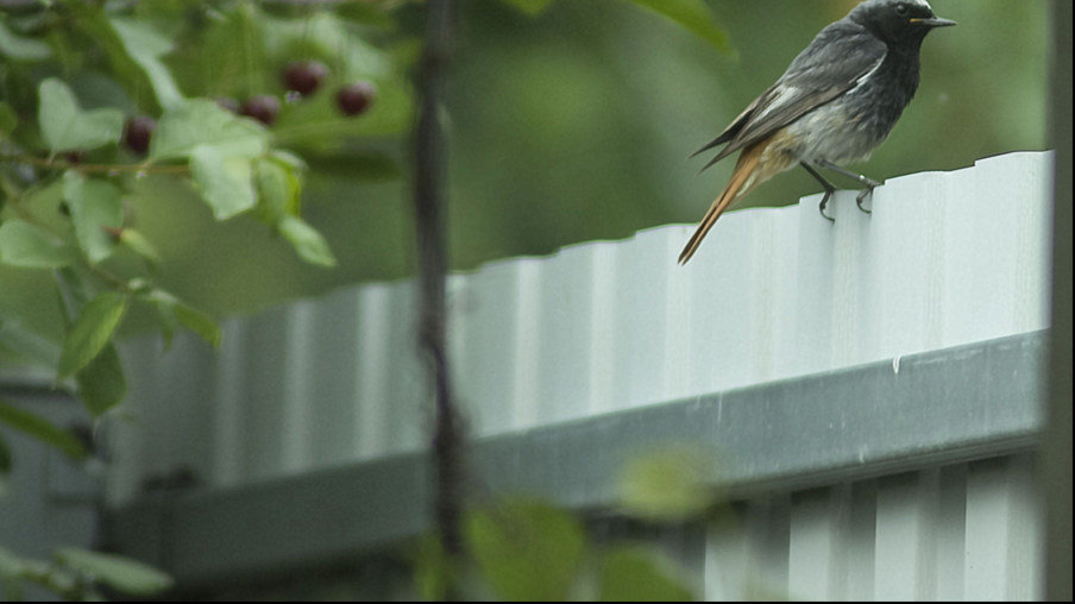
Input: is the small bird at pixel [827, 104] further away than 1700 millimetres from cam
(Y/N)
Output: N
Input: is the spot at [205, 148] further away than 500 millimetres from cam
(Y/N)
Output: Y
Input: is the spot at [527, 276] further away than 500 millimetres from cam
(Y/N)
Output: Y
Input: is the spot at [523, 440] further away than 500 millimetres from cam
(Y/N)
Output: Y
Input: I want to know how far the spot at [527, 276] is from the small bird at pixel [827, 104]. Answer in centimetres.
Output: 37.1
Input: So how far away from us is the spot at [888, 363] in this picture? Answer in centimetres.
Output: 87.8
